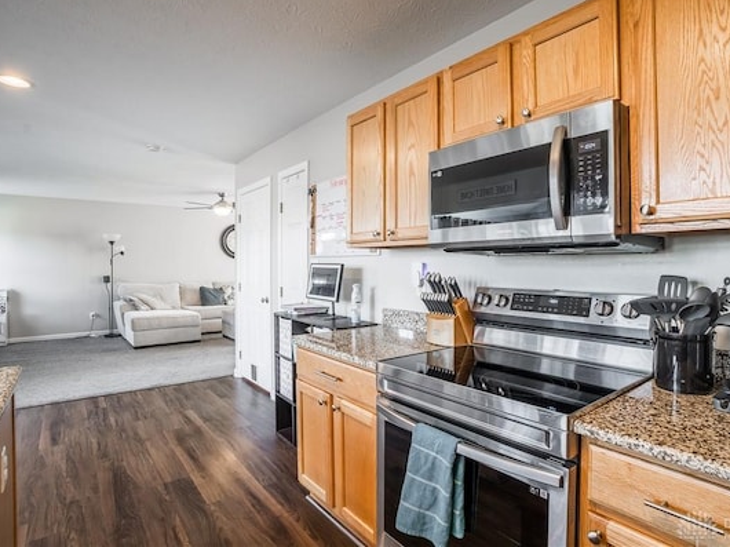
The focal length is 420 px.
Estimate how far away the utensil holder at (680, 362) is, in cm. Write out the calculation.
Endpoints: (683, 334), (683, 394)
Real size: about 17.3 cm
Apparent size = 394 - 334 = 60 px
Distance from the camera = focal length * real size / apparent size = 420 * 17.3 / 60 = 121.1 cm
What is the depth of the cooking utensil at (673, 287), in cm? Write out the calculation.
Endpoints: (657, 286), (689, 286)
Real size: about 10.4 cm
Apparent size = 689 - 657 = 32 px
Distance from the camera = focal length * real size / apparent size = 420 * 10.4 / 32 = 136.5 cm
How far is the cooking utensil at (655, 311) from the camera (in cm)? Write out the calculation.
Endpoints: (629, 302), (683, 306)
Real size: about 16.5 cm
Apparent size = sqrt((683 - 629)^2 + (306 - 302)^2) = 54 px
Distance from the camera = focal length * real size / apparent size = 420 * 16.5 / 54 = 128.3 cm
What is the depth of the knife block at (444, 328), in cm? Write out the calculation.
Endpoints: (426, 340), (468, 340)
Real size: about 19.4 cm
Apparent size = 468 - 426 = 42 px
Distance from the camera = focal length * real size / apparent size = 420 * 19.4 / 42 = 194.0 cm
